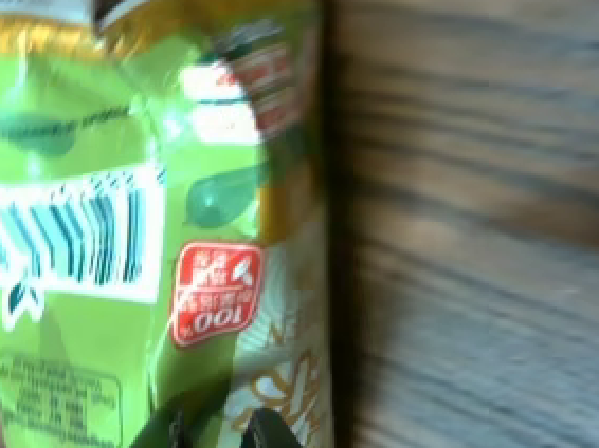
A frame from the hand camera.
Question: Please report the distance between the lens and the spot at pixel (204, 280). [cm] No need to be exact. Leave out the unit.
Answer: 9

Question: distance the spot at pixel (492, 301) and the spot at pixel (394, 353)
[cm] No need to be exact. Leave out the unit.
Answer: 2

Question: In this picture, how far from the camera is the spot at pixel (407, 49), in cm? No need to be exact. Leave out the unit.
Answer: 11

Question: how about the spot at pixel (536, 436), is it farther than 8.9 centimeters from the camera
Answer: yes

